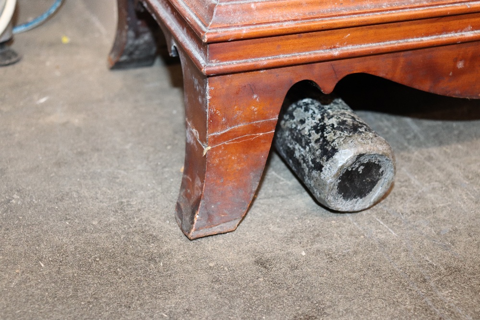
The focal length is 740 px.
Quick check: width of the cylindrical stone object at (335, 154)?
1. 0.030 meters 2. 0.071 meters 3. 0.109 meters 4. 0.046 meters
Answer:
2
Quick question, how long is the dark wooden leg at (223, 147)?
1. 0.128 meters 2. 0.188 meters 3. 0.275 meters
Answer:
1
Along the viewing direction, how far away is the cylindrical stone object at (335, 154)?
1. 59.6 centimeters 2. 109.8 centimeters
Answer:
1
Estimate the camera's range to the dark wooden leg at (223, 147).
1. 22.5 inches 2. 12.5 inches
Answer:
1
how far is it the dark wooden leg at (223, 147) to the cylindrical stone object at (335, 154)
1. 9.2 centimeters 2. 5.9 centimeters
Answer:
1
